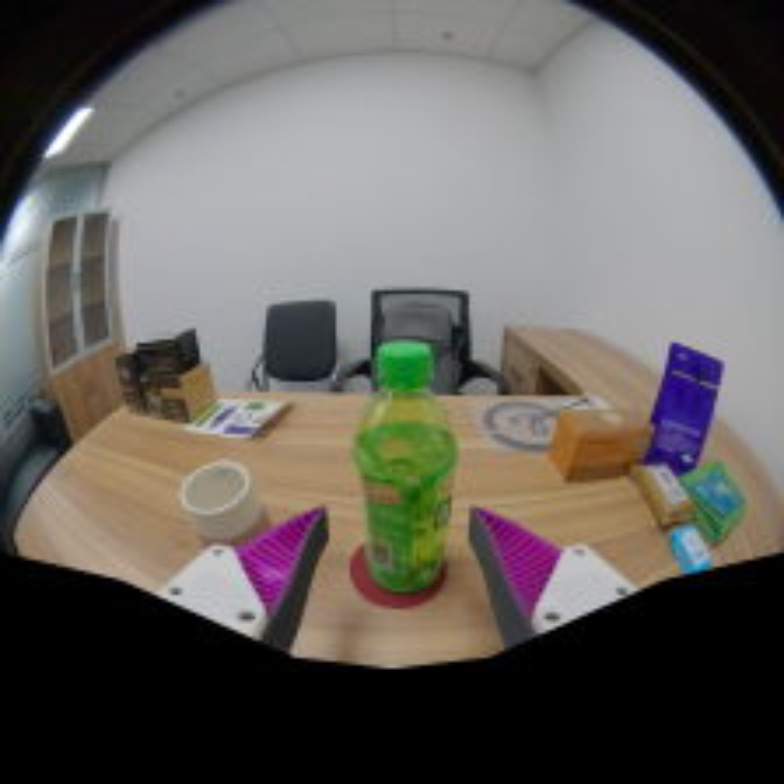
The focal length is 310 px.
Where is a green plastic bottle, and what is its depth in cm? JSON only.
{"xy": [404, 467], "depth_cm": 15.1}
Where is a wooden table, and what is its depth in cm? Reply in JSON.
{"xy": [141, 484], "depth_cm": 31.5}
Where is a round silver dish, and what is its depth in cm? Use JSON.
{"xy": [523, 425], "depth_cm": 49.0}
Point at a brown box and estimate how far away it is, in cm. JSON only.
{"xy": [596, 442], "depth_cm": 32.0}
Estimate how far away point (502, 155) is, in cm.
118.5
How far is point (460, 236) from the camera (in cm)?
137.7
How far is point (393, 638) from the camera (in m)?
0.180
